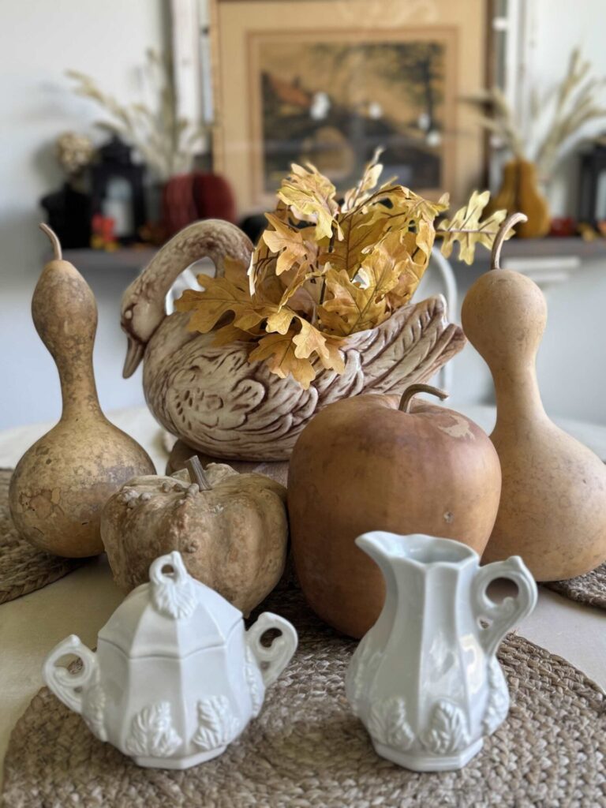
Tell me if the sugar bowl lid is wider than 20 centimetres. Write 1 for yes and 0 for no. 0
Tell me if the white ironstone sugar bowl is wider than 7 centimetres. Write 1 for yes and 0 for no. 1
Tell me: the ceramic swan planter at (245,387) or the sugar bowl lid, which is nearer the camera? The sugar bowl lid.
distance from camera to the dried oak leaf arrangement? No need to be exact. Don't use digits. Ninety-six centimetres.
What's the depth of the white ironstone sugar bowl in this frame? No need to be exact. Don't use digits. Seventy-five centimetres.
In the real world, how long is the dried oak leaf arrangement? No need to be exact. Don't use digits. Twenty-six centimetres.
